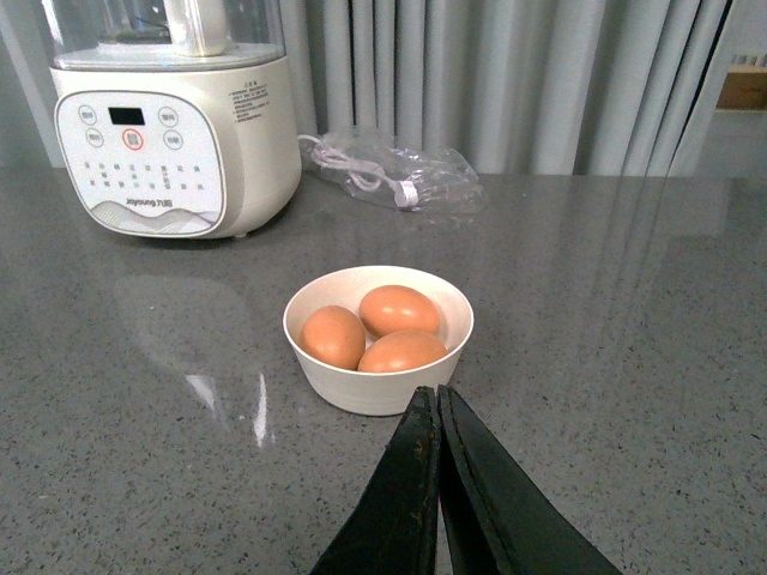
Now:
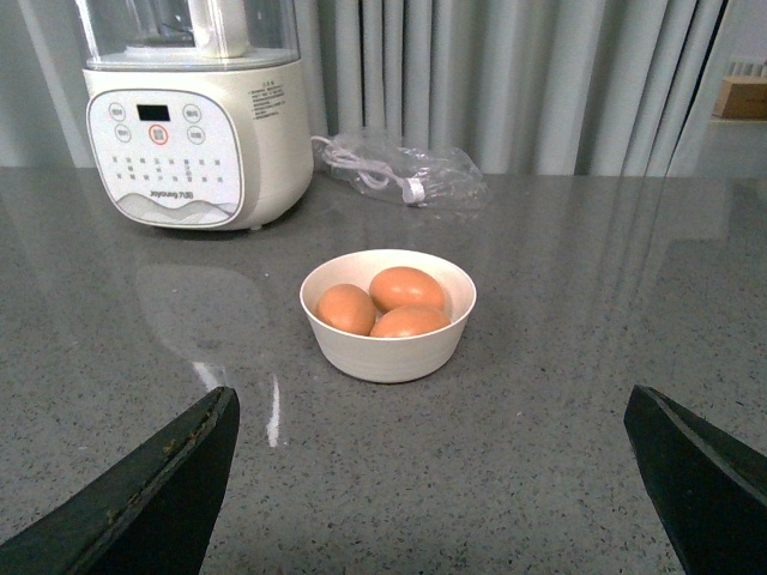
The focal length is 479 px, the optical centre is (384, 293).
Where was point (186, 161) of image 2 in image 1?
[163, 167]
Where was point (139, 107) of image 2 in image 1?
[111, 110]
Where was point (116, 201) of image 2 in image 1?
[90, 209]
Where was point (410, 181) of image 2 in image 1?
[403, 184]
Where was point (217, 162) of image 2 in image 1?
[197, 168]
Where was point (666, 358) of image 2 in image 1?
[675, 384]
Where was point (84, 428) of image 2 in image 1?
[46, 472]
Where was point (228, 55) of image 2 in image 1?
[207, 53]
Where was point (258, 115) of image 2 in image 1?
[240, 118]
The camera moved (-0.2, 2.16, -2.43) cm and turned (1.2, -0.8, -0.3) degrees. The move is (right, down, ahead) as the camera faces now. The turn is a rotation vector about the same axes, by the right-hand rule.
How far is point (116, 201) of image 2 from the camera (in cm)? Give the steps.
In image 1: (90, 209)
Lens distortion: small
Corrected for the turn = (90, 209) rotated by (-1.2, 0.8, 0.3) degrees = (101, 218)
Parallax in y = 218 − 201 = 17 px
Pixels from centre = 218 − 293 = -75 px
Depth = (focal length × move down − pixels from centre × move ahead) ÷ parallax = (479 × 2.16 − (-75) × (-2.43)) ÷ 17 = (1034.64 − 182.25) ÷ 17 = 852.39 ÷ 17 = 50.1 cm
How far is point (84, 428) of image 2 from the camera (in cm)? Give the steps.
In image 1: (46, 472)
Lens distortion: small
Corrected for the turn = (46, 472) rotated by (-1.2, 0.8, 0.3) degrees = (52, 480)
Parallax in y = 480 − 428 = 52 px
Pixels from centre = 480 − 293 = 187 px
Depth = (focal length × move down − pixels from centre × move ahead) ÷ parallax = (479 × 2.16 − 187 × (-2.43)) ÷ 52 = (1034.64 − (-454.41)) ÷ 52 = 1489.05 ÷ 52 = 28.6 cm
